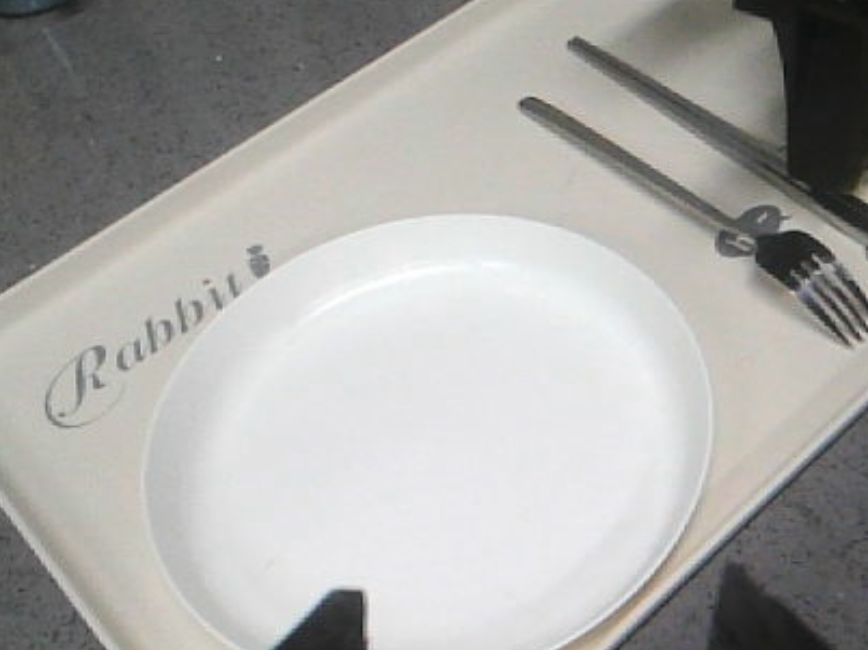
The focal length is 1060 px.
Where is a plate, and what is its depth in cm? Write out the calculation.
Position in the image: (432, 439)
Opposite edges: (172, 377), (689, 517)
Span in pixels = sqrt((689 - 172)^2 + (517 - 377)^2) = 536 px
Physical span: about 18.2 cm
Distance from the camera = focal length * physical span / span in pixels = 1060 * 18.2 / 536 = 36.0 cm
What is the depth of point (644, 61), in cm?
46.9
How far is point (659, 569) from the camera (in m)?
0.321
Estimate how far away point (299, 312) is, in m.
0.389
